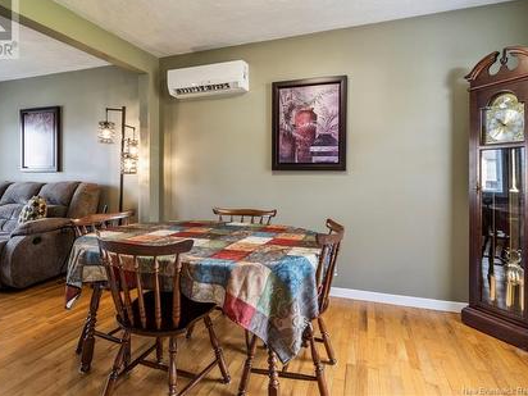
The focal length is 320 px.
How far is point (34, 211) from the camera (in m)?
3.34
